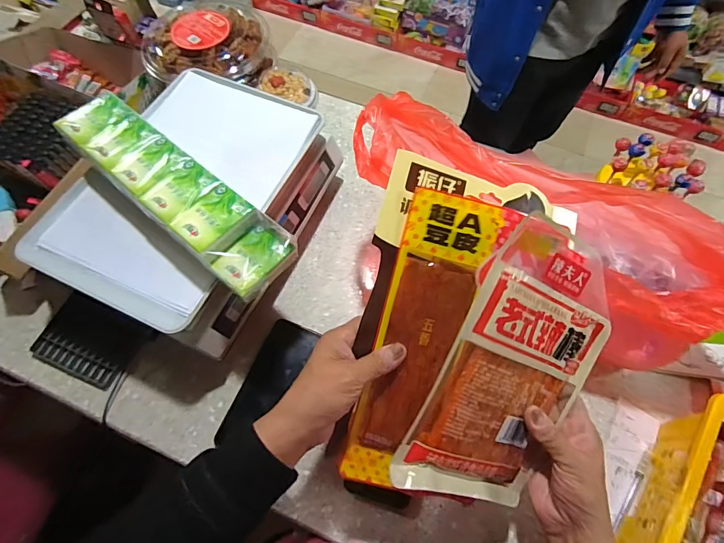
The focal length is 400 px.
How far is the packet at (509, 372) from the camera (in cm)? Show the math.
Opposite edges: (564, 230), (441, 494)
Physical span: about 26.0 cm
Apparent span = sqrt((564 - 441)^2 + (494 - 230)^2) = 291 px
Depth = focal length * physical span / apparent span = 400 * 26.0 / 291 = 35.7 cm
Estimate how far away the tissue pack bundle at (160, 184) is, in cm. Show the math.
Opposite edges: (75, 109), (273, 274)
Physical span: about 28.9 cm
Apparent span = sqrt((273 - 75)^2 + (274 - 109)^2) = 258 px
Depth = focal length * physical span / apparent span = 400 * 28.9 / 258 = 44.8 cm
